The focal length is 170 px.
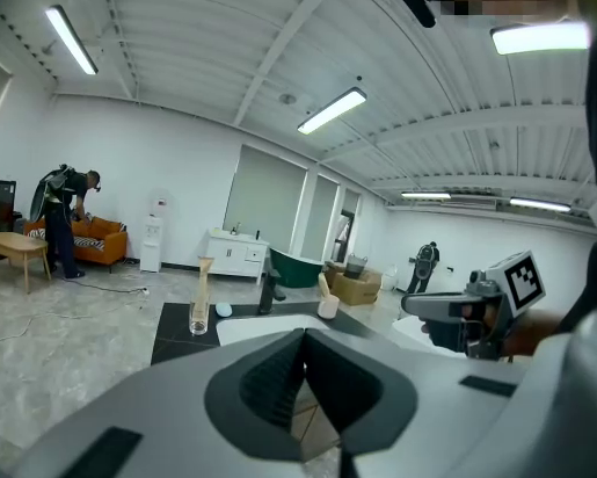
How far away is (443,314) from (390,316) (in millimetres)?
3253

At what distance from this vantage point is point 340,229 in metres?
4.686

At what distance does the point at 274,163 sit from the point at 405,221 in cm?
407.2

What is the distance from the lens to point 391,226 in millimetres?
5116

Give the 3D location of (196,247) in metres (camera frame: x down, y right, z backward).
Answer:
(0.151, -1.822, -2.863)

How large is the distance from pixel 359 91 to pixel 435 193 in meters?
2.999

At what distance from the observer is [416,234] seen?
441.4 cm

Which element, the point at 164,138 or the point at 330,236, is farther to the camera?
the point at 330,236

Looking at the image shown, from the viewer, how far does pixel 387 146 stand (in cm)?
262.1

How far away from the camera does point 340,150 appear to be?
10.292ft

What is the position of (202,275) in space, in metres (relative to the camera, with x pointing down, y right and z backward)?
(0.102, -0.269, -0.447)

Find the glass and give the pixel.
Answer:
(199, 316)

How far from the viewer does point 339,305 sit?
290.7cm

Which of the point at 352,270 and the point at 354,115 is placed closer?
the point at 354,115

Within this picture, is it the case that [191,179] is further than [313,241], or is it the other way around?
[313,241]

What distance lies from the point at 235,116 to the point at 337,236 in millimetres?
3658

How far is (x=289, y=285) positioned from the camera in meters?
3.298

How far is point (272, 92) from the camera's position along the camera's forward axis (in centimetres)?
197.5
